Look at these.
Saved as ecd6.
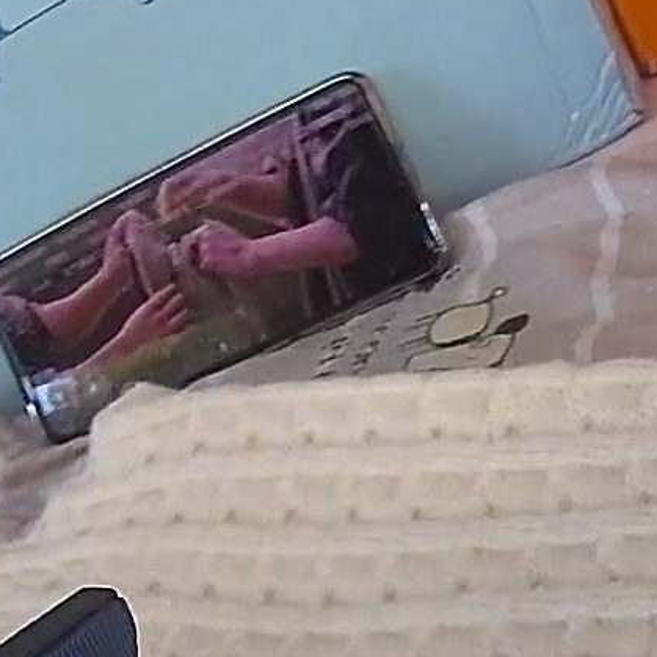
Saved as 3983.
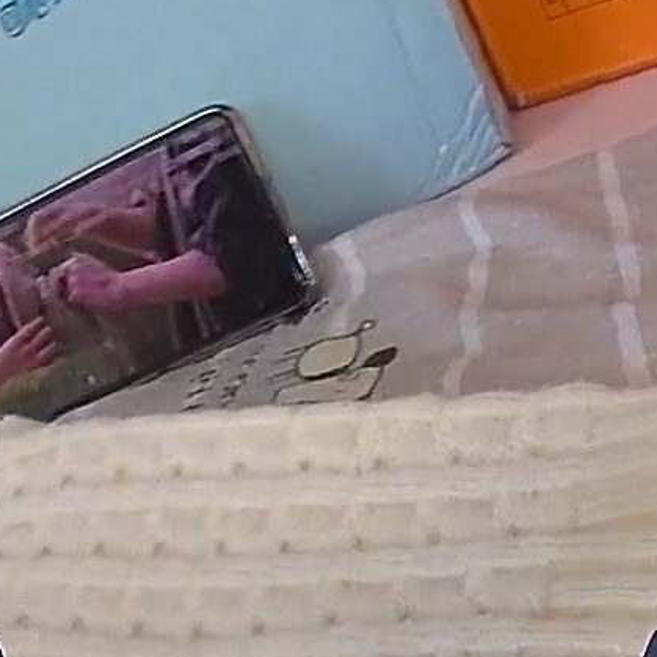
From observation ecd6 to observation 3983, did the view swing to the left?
no
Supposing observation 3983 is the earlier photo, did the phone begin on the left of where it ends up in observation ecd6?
yes
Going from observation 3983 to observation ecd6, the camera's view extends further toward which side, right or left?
left
